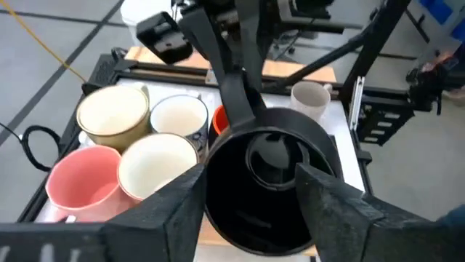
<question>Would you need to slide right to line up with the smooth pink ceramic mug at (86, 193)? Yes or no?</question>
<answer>no</answer>
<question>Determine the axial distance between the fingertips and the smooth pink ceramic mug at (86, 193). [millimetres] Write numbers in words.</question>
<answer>one hundred eighty-five millimetres</answer>
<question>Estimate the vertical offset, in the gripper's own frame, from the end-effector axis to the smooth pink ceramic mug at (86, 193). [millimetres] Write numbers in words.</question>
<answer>down one hundred thirty-nine millimetres</answer>
